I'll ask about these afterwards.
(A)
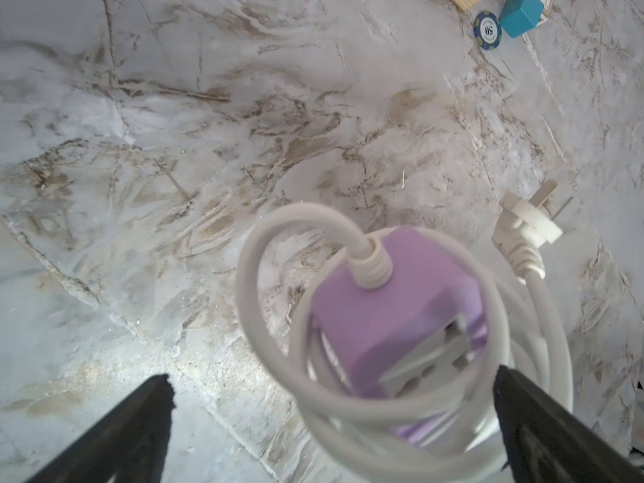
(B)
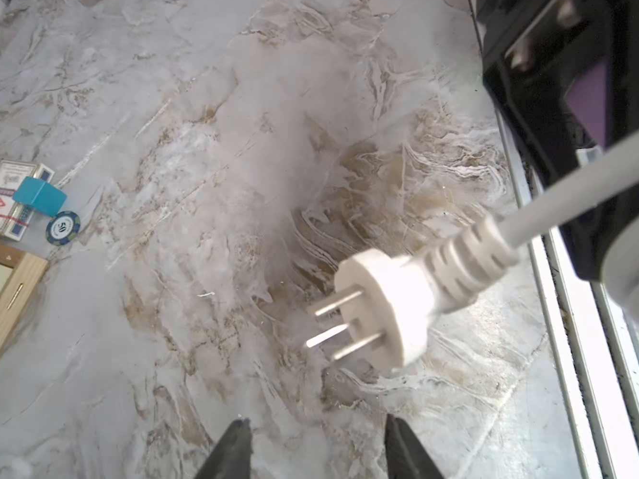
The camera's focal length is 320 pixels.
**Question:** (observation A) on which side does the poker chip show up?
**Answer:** right

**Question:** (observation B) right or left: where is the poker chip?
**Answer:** left

